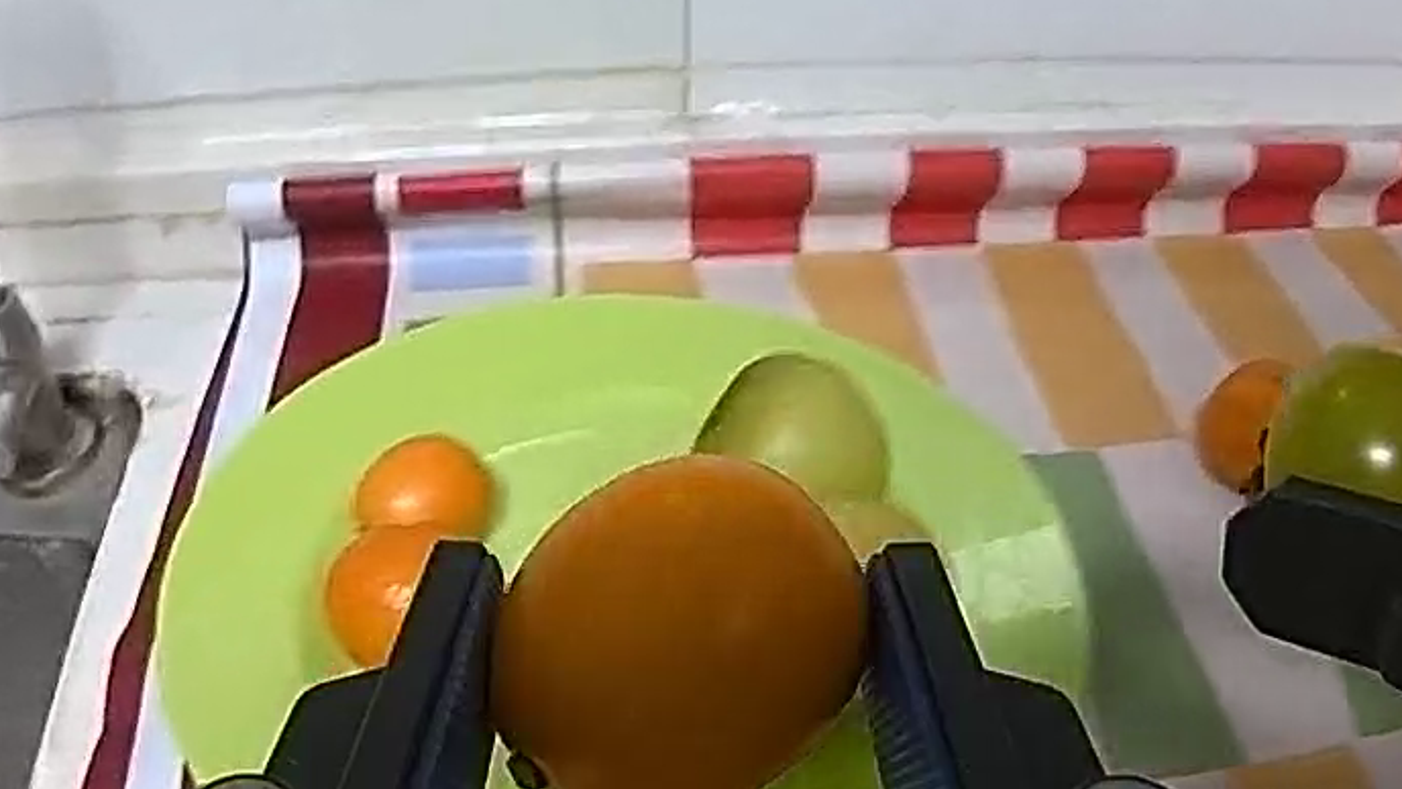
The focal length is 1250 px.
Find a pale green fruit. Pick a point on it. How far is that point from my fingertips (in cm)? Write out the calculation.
Where the fingertips would meet: at (678, 585), depth ≈ 13.1 cm
Pale green fruit: at (797, 423), depth ≈ 29.3 cm
Forward = object depth - fingertip depth = 29.3 - 13.1 = 16.2 cm
Right of the fingertips ≈ 2.8 cm
Down from the fingertips ≈ 0.4 cm
Straight-line distance = √(forward² + right² + down²) = √(16.2² + 2.8² + 0.4²) = 16.4 cm
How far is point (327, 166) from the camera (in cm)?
40.6
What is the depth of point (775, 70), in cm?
42.4
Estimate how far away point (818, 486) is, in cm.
28.8
